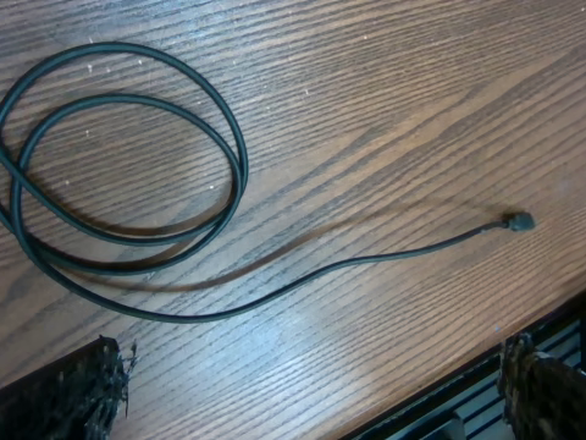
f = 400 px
Q1. How far does the camera sit from the small plug at (519, 220), in metres? Format: JSON
A1. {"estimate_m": 0.278}

Q2. left/right distance from the fingertips to the small plug at (519, 220)
Report lengths in metres. Format: JSON Positive means right.
A2. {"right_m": 0.142}

